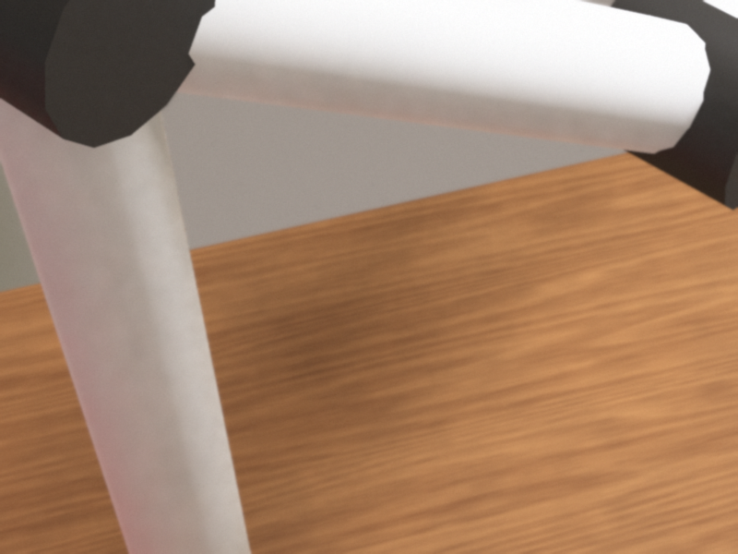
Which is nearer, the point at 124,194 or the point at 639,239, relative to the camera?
the point at 124,194

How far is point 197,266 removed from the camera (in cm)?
100.6

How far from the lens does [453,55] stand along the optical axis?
0.51 meters

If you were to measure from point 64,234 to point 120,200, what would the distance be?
21mm

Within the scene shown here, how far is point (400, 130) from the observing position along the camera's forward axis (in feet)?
6.72

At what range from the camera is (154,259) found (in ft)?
1.69

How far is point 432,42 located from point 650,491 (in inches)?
18.10

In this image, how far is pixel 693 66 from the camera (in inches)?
23.24

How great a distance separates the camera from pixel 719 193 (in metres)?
0.61

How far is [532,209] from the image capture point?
103.0 centimetres

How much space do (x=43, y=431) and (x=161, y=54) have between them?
1.727 feet

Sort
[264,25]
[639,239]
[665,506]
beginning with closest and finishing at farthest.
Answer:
[264,25], [665,506], [639,239]

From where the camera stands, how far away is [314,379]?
3.133 feet

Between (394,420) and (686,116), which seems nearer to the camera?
(686,116)

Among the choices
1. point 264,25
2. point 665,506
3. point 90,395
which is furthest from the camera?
point 665,506

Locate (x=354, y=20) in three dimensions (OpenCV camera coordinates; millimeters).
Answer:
(-4, -73, 486)

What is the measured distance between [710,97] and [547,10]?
0.08 metres

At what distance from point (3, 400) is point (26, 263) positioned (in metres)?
1.00

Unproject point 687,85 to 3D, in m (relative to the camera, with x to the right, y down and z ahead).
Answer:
(0.110, -0.066, 0.589)

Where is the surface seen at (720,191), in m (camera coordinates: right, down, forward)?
(0.125, -0.030, 0.606)

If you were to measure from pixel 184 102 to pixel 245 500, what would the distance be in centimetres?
123.3

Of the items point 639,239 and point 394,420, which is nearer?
point 394,420

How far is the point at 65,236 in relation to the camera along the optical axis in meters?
0.49
